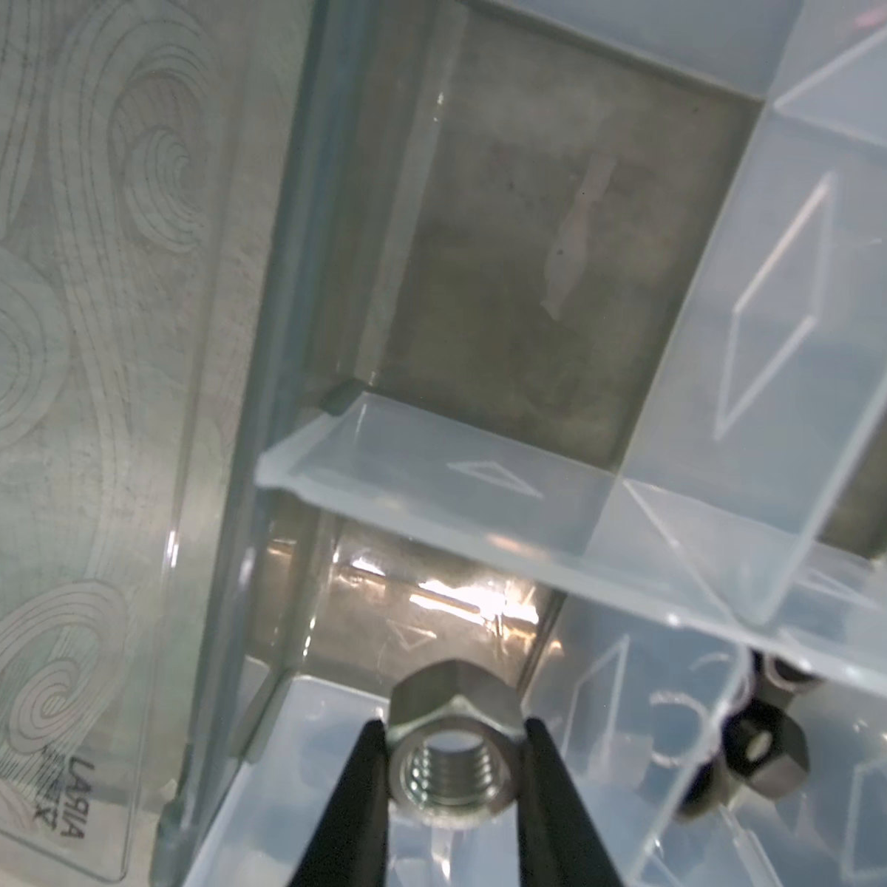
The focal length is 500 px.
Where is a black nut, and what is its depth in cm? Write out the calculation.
Location: (763, 741)
Opposite edges: (738, 778), (794, 722)
Apparent size = √((794 - 738)² + (778 - 722)²) = 79 px
Physical size ≈ 1.8 cm
Depth = focal length × physical size / apparent size = 500 × 1.8 / 79 = 11.4 cm
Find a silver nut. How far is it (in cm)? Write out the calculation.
Location: (453, 712)
Opposite edges: (386, 736), (519, 751)
Apparent size = √((519 - 386)² + (751 - 736)²) = 134 px
Physical size ≈ 2.3 cm
Depth = focal length × physical size / apparent size = 500 × 2.3 / 134 = 8.6 cm
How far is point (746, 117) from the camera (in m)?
0.094
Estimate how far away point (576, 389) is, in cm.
11.0
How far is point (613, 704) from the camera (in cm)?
8.5
